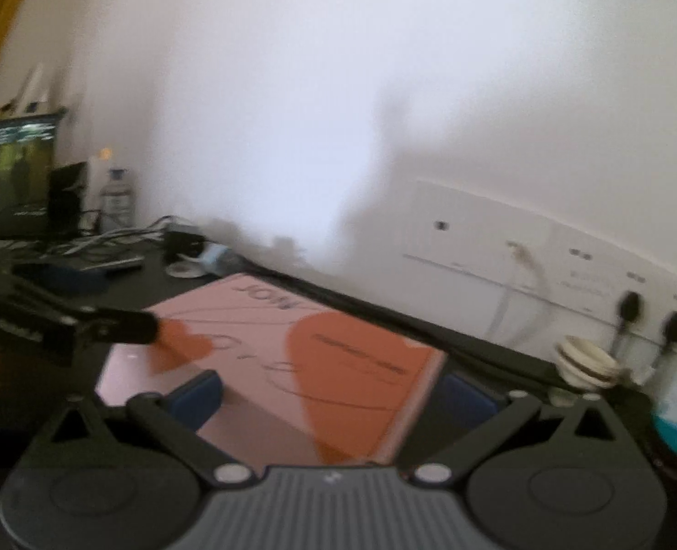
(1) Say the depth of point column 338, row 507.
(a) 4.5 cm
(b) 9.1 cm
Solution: a
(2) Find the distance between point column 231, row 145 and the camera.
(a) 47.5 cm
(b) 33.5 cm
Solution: a
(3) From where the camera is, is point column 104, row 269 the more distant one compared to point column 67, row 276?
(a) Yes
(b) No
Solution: a
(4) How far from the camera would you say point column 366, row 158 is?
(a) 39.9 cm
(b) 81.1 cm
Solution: a
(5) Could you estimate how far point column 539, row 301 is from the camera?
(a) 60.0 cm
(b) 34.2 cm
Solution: b
